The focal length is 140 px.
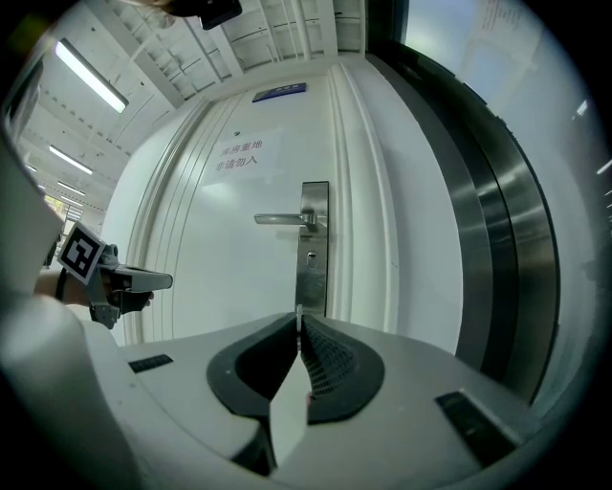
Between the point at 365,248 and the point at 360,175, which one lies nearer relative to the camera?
the point at 365,248

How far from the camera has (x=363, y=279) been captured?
0.26 m

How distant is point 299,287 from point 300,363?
17.6cm

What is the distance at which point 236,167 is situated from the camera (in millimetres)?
449

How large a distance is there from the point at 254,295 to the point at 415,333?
1.207ft

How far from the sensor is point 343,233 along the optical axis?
29.9cm

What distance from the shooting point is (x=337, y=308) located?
10.64 inches

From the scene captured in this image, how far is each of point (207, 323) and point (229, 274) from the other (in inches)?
6.48

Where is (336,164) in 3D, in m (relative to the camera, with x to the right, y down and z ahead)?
(0.082, -0.211, 0.349)

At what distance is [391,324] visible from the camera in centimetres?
21.8

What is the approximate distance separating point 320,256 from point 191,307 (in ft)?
1.38

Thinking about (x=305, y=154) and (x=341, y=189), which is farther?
(x=305, y=154)

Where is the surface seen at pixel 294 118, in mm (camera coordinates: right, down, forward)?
(-44, -502, 469)

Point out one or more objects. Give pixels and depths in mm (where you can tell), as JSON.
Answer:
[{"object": "key", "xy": [298, 309]}, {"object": "handle", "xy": [280, 219], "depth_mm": 293}, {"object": "dark keyhole", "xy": [309, 256], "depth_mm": 325}]

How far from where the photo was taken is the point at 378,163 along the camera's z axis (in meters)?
0.30

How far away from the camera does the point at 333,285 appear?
30.3 cm

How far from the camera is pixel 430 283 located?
0.24 meters

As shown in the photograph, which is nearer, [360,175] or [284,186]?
[360,175]
